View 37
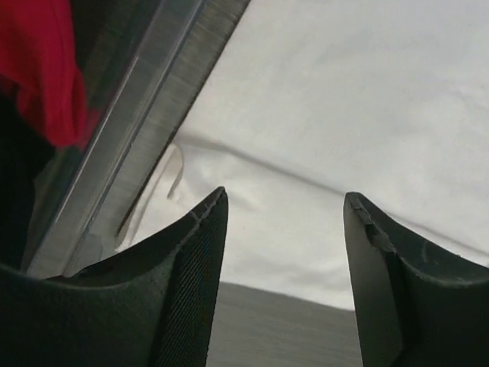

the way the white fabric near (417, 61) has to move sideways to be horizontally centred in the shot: left.
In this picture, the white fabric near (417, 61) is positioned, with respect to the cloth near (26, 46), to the right.
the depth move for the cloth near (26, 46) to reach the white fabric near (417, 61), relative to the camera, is farther
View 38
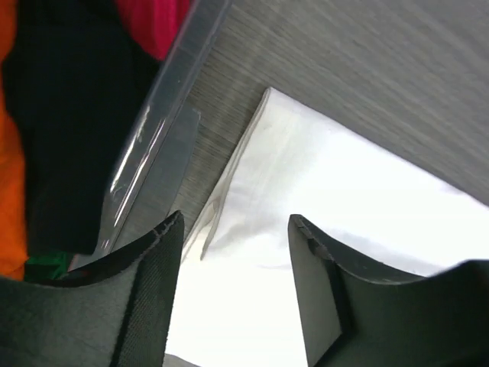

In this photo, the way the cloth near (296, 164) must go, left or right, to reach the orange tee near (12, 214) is left.
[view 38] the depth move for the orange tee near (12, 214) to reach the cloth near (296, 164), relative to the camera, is farther
